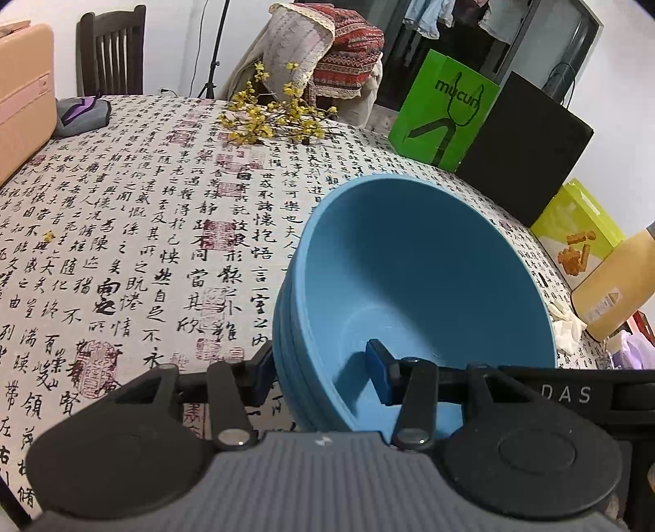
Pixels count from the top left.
At what distance from the camera does the round table at (135, 229) appear?
a) 0.52 m b) 0.31 m c) 0.19 m
b
Please determine how far apart the yellow flower sprig at (274, 119) and pixel (444, 116) are.
a) 0.20 m b) 0.39 m
b
Which is nearer in depth, pixel (297, 124) or pixel (393, 14)?
a) pixel (393, 14) b) pixel (297, 124)
b
Find the distance between the yellow flower sprig at (274, 119) and the camera.
a) 0.54 m b) 0.82 m c) 0.23 m d) 0.35 m
a
Check if pixel (332, 327) is closer to camera than pixel (444, 116).
a) Yes b) No
a
From where this photo was taken, how far away is pixel (206, 411)?
a) 0.12 m b) 0.22 m
b
How far is pixel (548, 343) beyond pixel (298, 339) as seen from the camera?
a) 0.09 m b) 0.05 m
b
